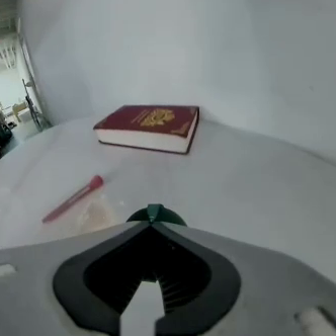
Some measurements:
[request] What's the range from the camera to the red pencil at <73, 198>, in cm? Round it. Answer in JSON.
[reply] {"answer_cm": 22}
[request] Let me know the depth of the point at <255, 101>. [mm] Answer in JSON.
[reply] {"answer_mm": 280}
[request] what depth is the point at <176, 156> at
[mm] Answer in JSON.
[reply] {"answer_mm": 289}
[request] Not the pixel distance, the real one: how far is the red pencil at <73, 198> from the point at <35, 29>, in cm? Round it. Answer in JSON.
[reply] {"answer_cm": 187}
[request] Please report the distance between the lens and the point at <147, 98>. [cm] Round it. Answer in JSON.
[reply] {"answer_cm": 47}
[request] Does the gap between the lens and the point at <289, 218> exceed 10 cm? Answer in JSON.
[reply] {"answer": true}
